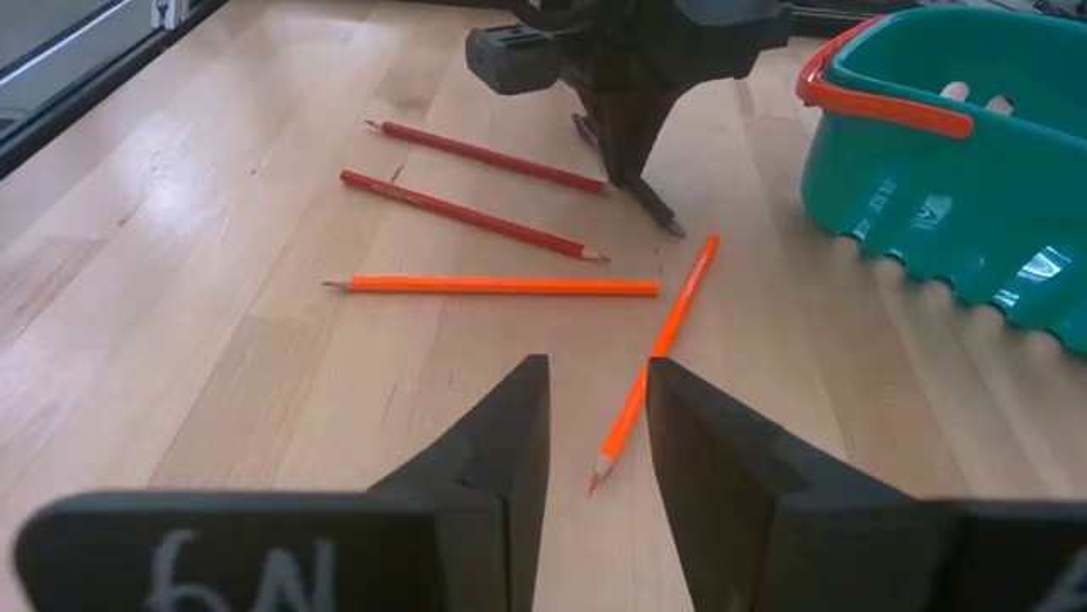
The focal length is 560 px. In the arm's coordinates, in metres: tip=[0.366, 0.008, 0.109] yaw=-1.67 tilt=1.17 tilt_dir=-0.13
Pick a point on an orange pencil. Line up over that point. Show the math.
Orange pencil: pixel (663, 339)
Spot straight below the gripper: (554, 605)
Error right in the picture ≈ 0.054 m
Error up in the picture ≈ 0.117 m
Picture right, in the arm's axes = (cos(yaw), sin(yaw)) = (cos(-1.67), sin(-1.67)) = (-0.099, -0.995)
Picture up, in the arm's axes = (-sin(yaw), cos(yaw)) = (0.995, -0.099)
Move = error right × picture right + error up × picture up = 0.054 × (-0.099, -0.995) + 0.117 × (0.995, -0.099) = (0.111, -0.065) m
New position = tip + move = (0.366, 0.008) + (0.111, -0.065) = (0.477, -0.057) m
Distance to move = √(0.111² + (-0.065)²) = 0.129 m
Lined up already (within 0.02 m)? 0.129 ≥ 0.02, so no
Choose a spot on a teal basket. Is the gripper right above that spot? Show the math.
Teal basket: pixel (945, 179)
Spot straight below the gripper: (554, 605)
Error right in the picture ≈ 0.181 m
Error up in the picture ≈ 0.162 m
Picture right, in the arm's axes = (cos(yaw), sin(yaw)) = (cos(-1.67), sin(-1.67)) = (-0.099, -0.995)
Picture up, in the arm's axes = (-sin(yaw), cos(yaw)) = (0.995, -0.099)
Move = error right × picture right + error up × picture up = 0.181 × (-0.099, -0.995) + 0.162 × (0.995, -0.099) = (0.143, -0.196) m
New position = tip + move = (0.366, 0.008) + (0.143, -0.196) = (0.509, -0.188) m
Distance to move = √(0.143² + (-0.196)²) = 0.243 m
Lined up (within 0.02 m)? 0.243 ≥ 0.02, so no
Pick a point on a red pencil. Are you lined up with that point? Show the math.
Red pencil: pixel (428, 203)
Spot straight below the gripper: (554, 605)
Error right in the picture ≈ -0.074 m
Error up in the picture ≈ 0.214 m
Picture right, in the arm's axes = (cos(yaw), sin(yaw)) = (cos(-1.67), sin(-1.67)) = (-0.099, -0.995)
Picture up, in the arm's axes = (-sin(yaw), cos(yaw)) = (0.995, -0.099)
Move = error right × picture right + error up × picture up = -0.074 × (-0.099, -0.995) + 0.214 × (0.995, -0.099) = (0.220, 0.052) m
New position = tip + move = (0.366, 0.008) + (0.220, 0.052) = (0.586, 0.060) m
Distance to move = √(0.220² + 0.052²) = 0.226 m
Lined up (within 0.02 m)? 0.226 ≥ 0.02, so no
